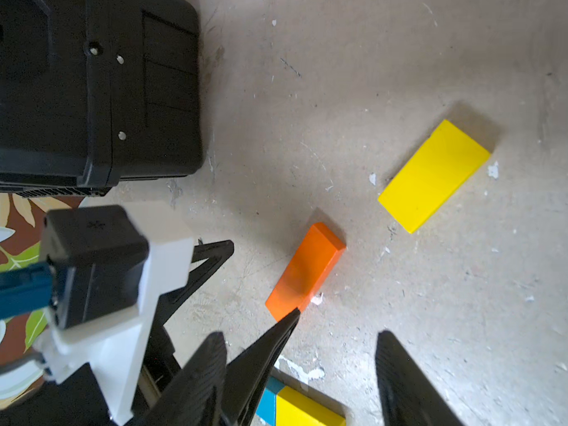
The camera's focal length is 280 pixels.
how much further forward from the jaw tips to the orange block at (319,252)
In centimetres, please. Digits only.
11.0
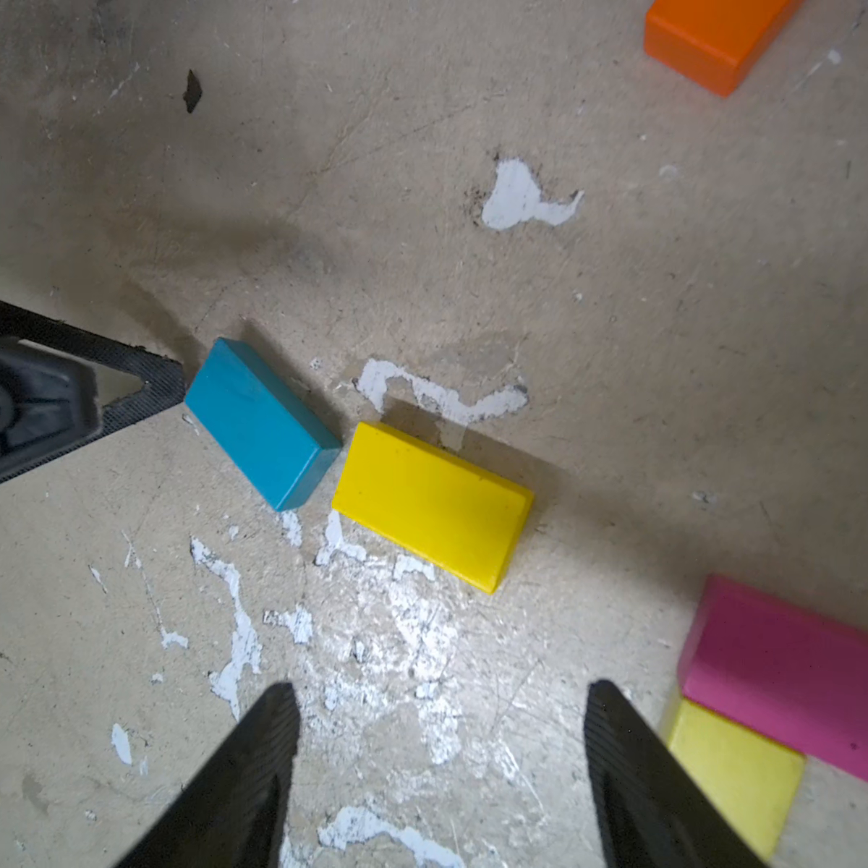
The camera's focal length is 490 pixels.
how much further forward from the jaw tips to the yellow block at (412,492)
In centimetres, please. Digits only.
6.7
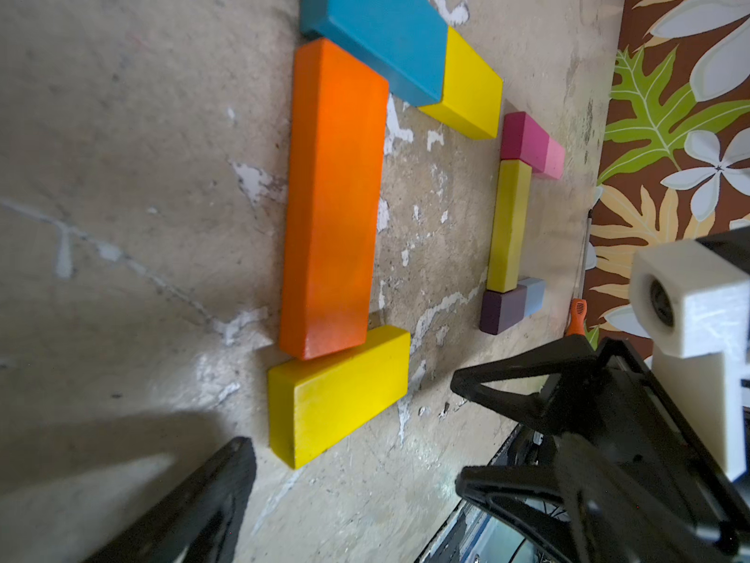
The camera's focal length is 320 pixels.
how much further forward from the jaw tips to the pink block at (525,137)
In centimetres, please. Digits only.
17.3
